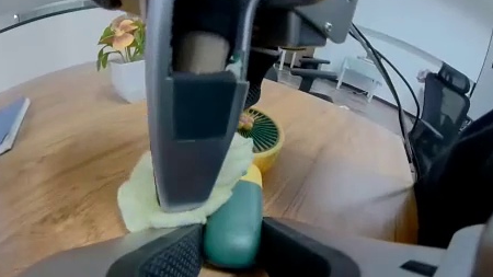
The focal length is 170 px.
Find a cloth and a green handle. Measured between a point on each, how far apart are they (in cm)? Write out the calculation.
Cloth: pixel (140, 204), depth: about 9.6 cm
Green handle: pixel (232, 232), depth: about 8.0 cm
Offset across the image: about 5.9 cm
Depth offset = 9.6 - 8.0 = 1.6 cm
Straight-line distance = sqrt(offset across the image^2 + depth offset^2) = sqrt(5.9^2 + 1.6^2) = 6.1 cm
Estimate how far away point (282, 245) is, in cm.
6.8
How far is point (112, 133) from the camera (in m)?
0.18
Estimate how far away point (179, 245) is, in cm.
6.0
